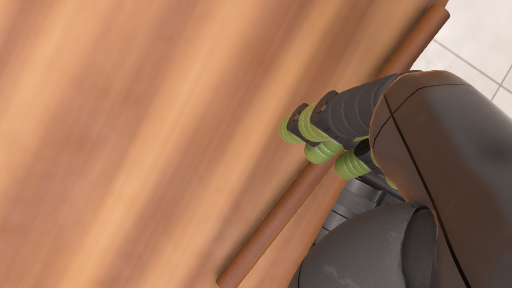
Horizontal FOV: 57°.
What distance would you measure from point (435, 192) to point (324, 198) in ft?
0.904

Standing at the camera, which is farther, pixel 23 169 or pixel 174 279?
pixel 174 279

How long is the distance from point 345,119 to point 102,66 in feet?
0.630

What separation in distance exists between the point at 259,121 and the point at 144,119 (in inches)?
3.16

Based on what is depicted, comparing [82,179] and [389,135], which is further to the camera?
[82,179]

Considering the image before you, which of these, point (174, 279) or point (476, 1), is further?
point (476, 1)

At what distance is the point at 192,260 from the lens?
1.155 feet

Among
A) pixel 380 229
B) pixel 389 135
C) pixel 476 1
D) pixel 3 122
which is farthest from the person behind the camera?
pixel 476 1

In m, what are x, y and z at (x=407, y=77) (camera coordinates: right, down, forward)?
(0.042, -0.019, 0.131)

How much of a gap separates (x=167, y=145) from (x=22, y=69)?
10.1 centimetres

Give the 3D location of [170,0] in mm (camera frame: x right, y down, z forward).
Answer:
(-55, -92, 301)

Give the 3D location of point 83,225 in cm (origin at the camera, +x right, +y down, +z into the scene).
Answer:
(-11.8, 5.6, 32.3)

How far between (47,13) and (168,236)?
16.8 centimetres

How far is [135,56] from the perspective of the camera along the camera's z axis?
30.4 cm

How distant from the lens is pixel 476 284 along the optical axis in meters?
0.076

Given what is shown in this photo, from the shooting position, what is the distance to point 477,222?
0.082 metres

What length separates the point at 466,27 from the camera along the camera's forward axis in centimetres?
125.8

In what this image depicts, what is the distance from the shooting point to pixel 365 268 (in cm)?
9.6

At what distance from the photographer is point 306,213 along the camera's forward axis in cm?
36.8

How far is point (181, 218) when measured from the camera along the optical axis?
1.119 feet

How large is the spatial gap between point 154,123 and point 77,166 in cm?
5.8

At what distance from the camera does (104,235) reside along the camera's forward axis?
12.95 inches

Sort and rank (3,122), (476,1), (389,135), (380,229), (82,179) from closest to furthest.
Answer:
(380,229) < (389,135) < (3,122) < (82,179) < (476,1)
